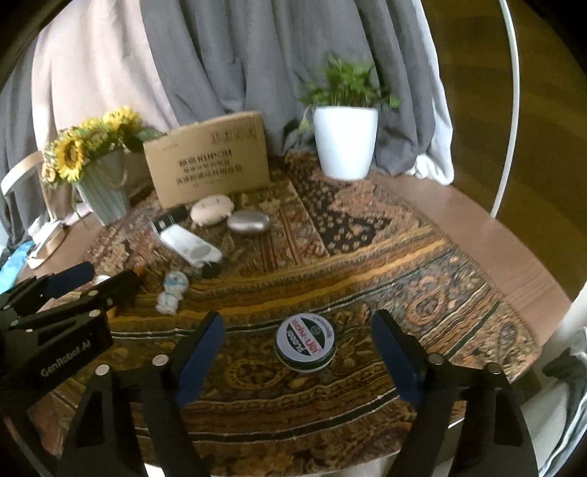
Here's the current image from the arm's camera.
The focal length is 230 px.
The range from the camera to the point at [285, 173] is 48.7 cm.
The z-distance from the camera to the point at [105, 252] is 30.6 cm.
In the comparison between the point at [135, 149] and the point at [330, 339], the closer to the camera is the point at [330, 339].
